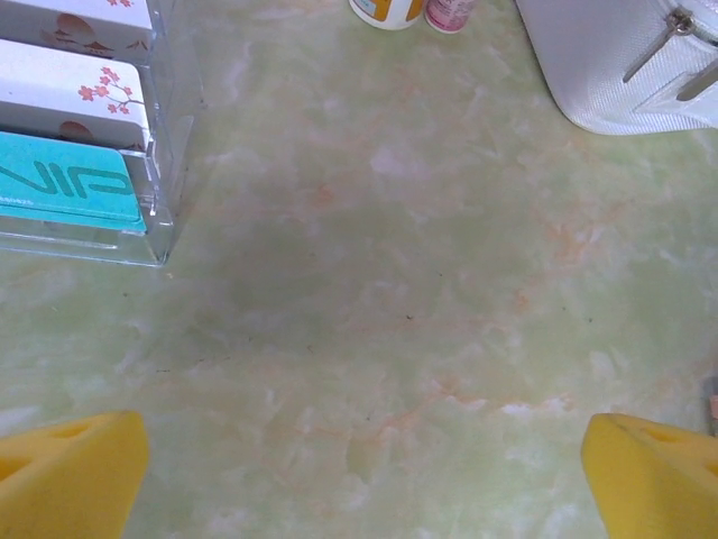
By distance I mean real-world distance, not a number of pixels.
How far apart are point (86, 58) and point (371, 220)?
143 millimetres

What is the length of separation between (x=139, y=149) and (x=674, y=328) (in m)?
0.30

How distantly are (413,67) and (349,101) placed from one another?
51 millimetres

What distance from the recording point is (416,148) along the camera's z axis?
258mm

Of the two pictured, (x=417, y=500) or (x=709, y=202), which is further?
(x=709, y=202)

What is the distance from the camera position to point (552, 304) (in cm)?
24.7

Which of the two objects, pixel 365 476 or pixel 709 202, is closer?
pixel 365 476

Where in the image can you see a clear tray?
(163, 168)

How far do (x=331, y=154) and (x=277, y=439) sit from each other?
0.15m

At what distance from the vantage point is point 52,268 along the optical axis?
0.664 feet

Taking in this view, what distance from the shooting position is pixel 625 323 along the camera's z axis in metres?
0.25

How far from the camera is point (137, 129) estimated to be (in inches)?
6.98

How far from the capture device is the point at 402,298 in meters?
0.23

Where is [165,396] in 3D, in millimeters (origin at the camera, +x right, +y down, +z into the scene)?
(-87, 57, 197)

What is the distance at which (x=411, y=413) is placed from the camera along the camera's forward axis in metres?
0.21

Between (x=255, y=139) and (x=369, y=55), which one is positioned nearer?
(x=255, y=139)

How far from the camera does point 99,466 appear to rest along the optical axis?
7.9cm

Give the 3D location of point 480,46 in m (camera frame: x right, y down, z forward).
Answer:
(0.081, -0.148, 0.291)
